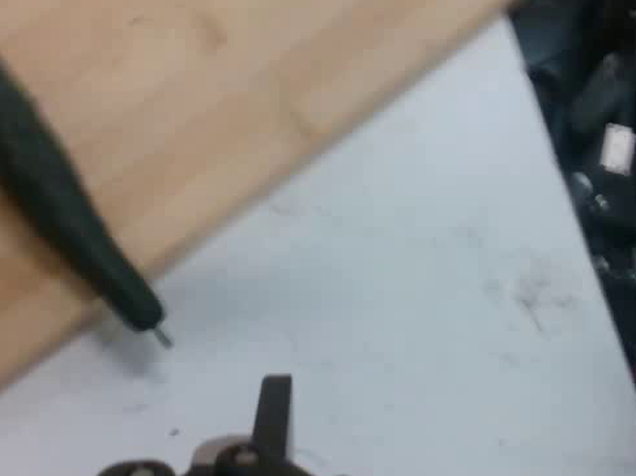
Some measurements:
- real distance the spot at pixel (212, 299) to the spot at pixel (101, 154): 3.7 in
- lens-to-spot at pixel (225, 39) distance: 16.5 in
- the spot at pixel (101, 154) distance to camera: 15.8 in
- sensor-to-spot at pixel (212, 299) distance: 15.1 in
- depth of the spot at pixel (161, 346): 14.8 in
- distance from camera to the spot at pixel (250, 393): 14.6 in
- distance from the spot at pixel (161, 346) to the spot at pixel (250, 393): 1.9 in
